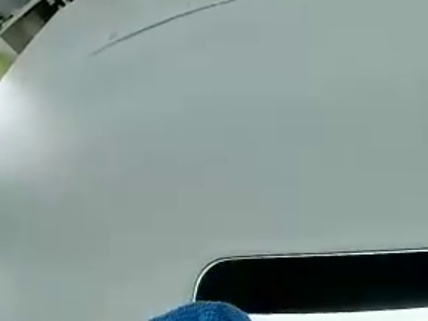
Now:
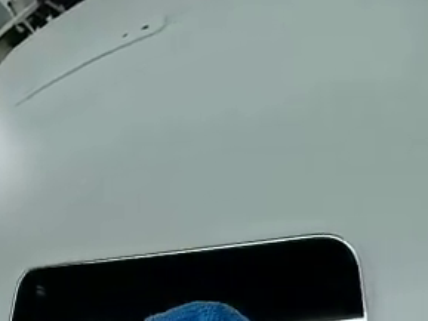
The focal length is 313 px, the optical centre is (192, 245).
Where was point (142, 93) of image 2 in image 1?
[326, 52]
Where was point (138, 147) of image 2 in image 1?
[360, 115]
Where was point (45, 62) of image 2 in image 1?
[125, 13]
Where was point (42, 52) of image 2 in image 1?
[112, 6]
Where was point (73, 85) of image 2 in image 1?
[193, 31]
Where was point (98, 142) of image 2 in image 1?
[286, 99]
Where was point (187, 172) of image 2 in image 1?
out of view
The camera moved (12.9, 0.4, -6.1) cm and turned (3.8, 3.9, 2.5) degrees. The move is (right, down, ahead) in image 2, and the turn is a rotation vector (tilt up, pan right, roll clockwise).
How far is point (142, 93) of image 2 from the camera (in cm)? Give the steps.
In image 1: (326, 52)
Lens distortion: too large to triangulate
Depth by eye ≈ 26.6 cm
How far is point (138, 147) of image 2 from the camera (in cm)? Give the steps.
In image 1: (360, 115)
Lens distortion: too large to triangulate
Depth by eye ≈ 23.1 cm
